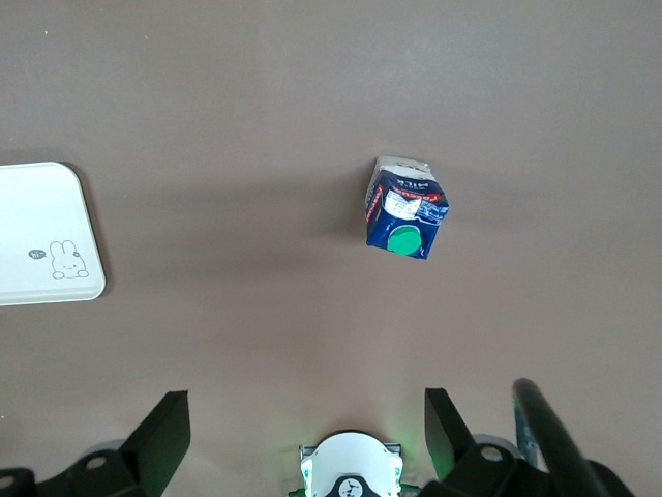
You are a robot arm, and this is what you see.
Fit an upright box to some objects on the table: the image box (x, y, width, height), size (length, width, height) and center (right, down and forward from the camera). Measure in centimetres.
1. blue milk carton: [365, 156, 84, 103], [8.6, 7.1, 20.1], [7.9, -6.4, 48.8] cm

